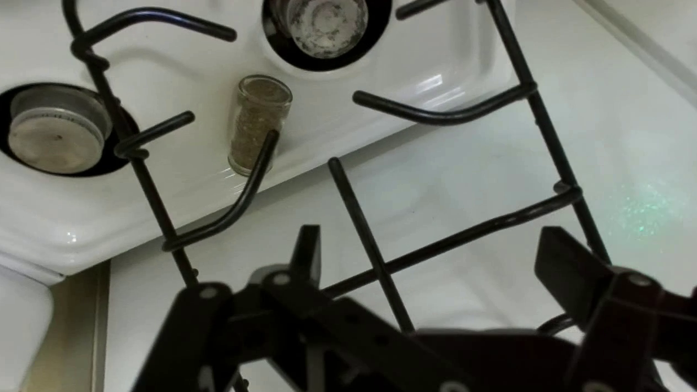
In the real scene, point x=468, y=126 and the stove grate at x=384, y=268 are separated by 10 in, point to point.
Point x=366, y=81 is at a depth of 14 in.
Point x=129, y=226 and the stove grate at x=384, y=268 differ in depth, and the closer of them is the stove grate at x=384, y=268.
The estimated depth of point x=658, y=49 from the camera is 16 in.
In this image, the depth of point x=23, y=230 is roughly 15 in.
Between point x=470, y=224 and point x=166, y=263, the one lying at greater depth is point x=166, y=263.
The distance between the camera and point x=468, y=126 comes out to 17 in.
